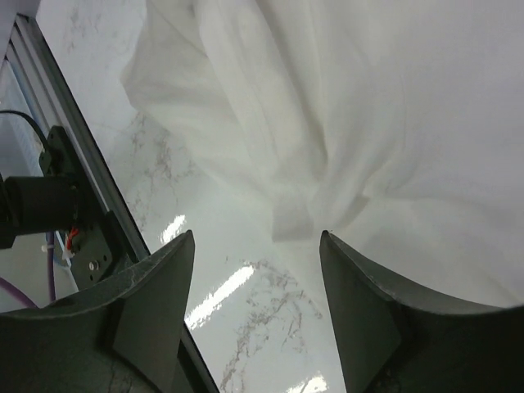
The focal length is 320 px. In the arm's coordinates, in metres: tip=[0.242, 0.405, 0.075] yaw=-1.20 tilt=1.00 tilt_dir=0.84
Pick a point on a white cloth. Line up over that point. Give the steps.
White cloth: at (363, 120)
Where the gripper would land: (313, 229)
Offset right in the image ≈ 0.033 m
Offset up in the image ≈ 0.062 m
Image right, in the arm's axes = (cos(yaw), sin(yaw)) = (cos(-1.20), sin(-1.20)) = (0.362, -0.932)
Image up, in the arm's axes = (-sin(yaw), cos(yaw)) = (0.932, 0.362)
Move = offset right * image right + offset up * image up = 0.033 * (0.362, -0.932) + 0.062 * (0.932, 0.362) = (0.070, -0.008) m
New position = tip + move = (0.242, 0.405) + (0.070, -0.008) = (0.312, 0.397) m
Length of the move = sqrt(0.070^2 + (-0.008)^2) = 0.070 m
Lined up to begin with (within 0.02 m)? 0.070 >= 0.02, so no
